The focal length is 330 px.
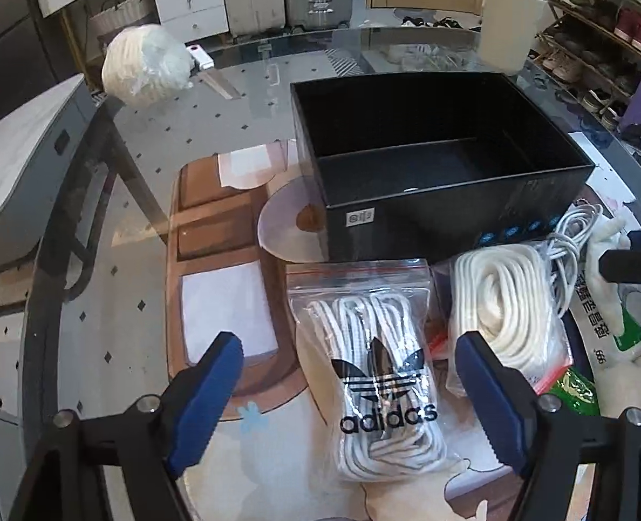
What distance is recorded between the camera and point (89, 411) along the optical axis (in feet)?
0.552

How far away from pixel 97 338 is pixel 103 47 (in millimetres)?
1989

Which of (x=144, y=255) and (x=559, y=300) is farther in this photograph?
(x=144, y=255)

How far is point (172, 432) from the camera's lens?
0.221ft

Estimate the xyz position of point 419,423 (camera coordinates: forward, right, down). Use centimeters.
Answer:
(13.3, 4.3, 7.4)

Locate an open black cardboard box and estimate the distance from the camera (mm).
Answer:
(438, 169), 246 mm

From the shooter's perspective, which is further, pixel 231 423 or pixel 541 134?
pixel 541 134

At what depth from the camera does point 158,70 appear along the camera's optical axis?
31.0cm

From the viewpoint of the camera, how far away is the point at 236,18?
4.289 ft

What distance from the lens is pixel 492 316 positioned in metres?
0.142

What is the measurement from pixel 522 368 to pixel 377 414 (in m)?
0.068

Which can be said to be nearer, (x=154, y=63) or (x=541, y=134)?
(x=541, y=134)

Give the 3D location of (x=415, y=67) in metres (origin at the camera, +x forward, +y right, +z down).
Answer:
(0.366, 0.119, -0.250)

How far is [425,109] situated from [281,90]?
0.185 metres

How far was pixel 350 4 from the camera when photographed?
133.3cm

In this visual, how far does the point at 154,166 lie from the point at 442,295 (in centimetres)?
27.9

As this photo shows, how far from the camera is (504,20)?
289 millimetres

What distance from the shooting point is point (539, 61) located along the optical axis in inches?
50.98
